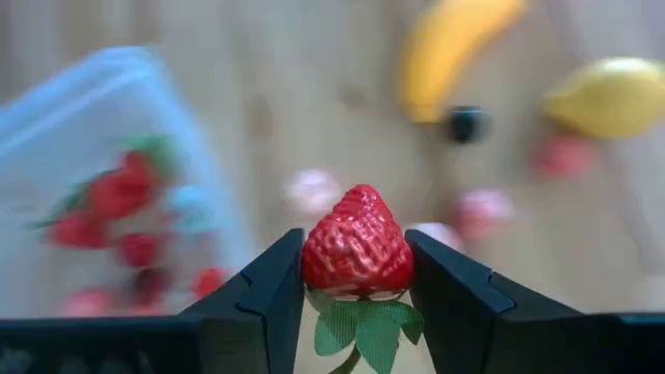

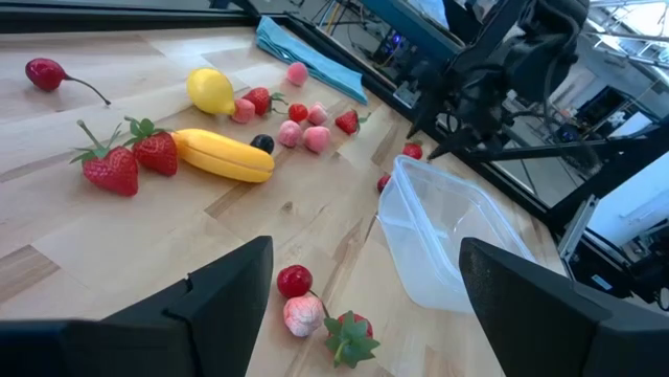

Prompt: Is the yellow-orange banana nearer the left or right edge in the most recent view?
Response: Left

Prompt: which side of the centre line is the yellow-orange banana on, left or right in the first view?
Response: Right

